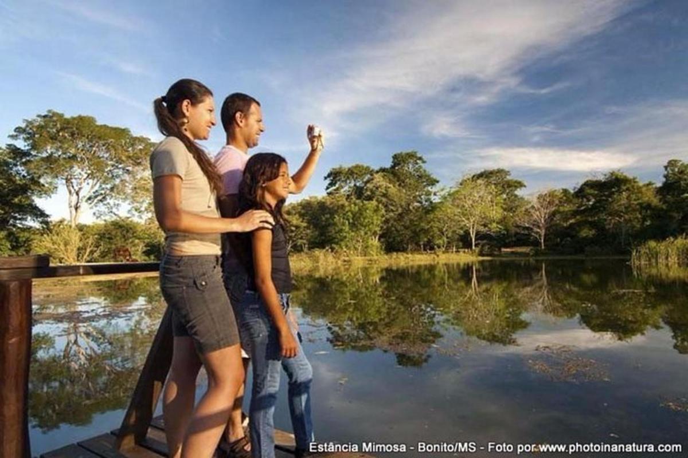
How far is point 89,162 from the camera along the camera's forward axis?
722 inches

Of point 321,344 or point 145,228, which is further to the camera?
point 145,228

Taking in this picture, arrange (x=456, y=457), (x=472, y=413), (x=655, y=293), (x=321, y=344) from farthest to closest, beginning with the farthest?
1. (x=655, y=293)
2. (x=321, y=344)
3. (x=472, y=413)
4. (x=456, y=457)

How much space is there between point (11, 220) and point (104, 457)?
18405mm

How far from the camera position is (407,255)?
78.5 feet

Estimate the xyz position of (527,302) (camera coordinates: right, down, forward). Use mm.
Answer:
(3443, 1381, 8266)

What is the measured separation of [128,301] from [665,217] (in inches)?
831

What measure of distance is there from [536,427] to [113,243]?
17264mm

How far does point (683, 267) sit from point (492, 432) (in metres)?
14.4

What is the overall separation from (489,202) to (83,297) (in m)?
22.7

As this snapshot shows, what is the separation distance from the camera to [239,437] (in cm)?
169

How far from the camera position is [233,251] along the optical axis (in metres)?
1.46

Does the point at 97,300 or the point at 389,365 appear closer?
the point at 389,365

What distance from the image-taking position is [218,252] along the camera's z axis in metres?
1.34

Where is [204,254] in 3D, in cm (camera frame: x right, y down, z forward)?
(-41, 7, 129)

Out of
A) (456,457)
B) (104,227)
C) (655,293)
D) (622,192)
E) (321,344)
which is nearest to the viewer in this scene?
(456,457)

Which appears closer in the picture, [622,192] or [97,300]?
[97,300]

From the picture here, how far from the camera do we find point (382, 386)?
12.4 feet

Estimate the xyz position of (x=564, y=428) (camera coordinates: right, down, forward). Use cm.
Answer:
(145, 131, 290)

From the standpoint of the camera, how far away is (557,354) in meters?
4.72

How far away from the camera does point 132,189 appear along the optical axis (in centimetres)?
1881

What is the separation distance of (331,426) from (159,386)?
147cm

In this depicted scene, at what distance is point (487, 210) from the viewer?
85.8 ft
